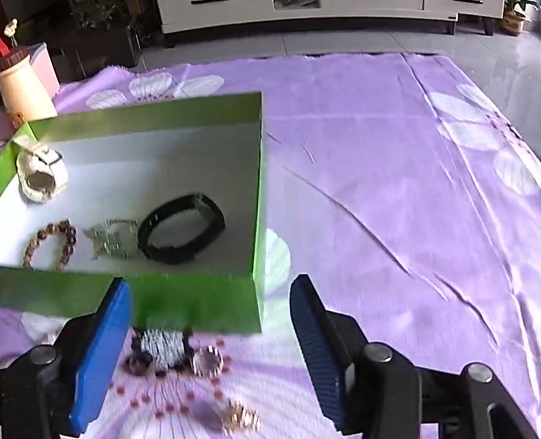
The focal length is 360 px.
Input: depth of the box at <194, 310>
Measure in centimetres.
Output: Around 21.7 centimetres.
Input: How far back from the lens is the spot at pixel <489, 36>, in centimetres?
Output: Around 177.8 centimetres.
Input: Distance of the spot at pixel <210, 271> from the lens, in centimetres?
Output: Around 27.6 centimetres.
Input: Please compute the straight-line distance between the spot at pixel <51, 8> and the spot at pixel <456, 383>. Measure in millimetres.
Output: Around 3881 millimetres.
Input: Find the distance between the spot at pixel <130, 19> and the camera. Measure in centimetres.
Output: Around 155.9 centimetres.
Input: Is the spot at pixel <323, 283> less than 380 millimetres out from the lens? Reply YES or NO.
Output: YES.
